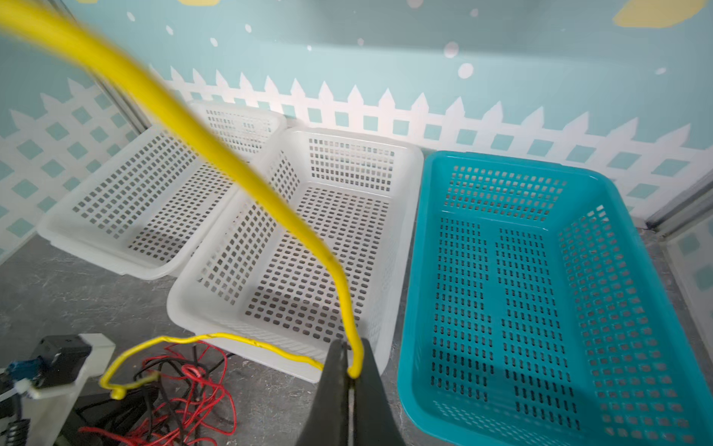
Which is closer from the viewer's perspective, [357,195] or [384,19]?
[384,19]

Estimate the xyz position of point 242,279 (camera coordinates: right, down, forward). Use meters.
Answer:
(-0.181, 0.082, 0.402)

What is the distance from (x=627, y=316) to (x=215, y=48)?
746 mm

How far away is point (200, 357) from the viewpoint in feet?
1.181

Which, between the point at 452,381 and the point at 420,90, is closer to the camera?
the point at 452,381

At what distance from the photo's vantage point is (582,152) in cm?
44.6

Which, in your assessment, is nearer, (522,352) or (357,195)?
(522,352)

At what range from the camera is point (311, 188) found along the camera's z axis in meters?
0.529

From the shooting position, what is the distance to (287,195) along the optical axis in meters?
0.493

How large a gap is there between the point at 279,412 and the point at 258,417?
0.088ft

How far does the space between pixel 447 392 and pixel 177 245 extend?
49.1 cm

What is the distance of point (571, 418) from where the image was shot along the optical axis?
30.8cm

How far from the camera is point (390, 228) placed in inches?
18.03

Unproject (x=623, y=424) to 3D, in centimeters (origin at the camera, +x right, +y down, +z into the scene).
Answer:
(28.0, 19.7, 28.1)

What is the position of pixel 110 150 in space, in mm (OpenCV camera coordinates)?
(-648, -178, 648)

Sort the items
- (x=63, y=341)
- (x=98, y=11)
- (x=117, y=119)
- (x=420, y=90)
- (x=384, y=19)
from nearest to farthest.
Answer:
1. (x=63, y=341)
2. (x=384, y=19)
3. (x=420, y=90)
4. (x=98, y=11)
5. (x=117, y=119)

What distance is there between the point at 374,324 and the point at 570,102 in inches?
16.88

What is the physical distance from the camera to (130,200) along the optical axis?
48.0cm

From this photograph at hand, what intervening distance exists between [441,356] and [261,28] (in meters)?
0.572

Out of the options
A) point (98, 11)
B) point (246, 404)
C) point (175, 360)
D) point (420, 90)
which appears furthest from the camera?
point (98, 11)

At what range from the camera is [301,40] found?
1.421 ft

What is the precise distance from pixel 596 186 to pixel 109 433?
0.684 metres

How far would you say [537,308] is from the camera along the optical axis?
1.250 feet
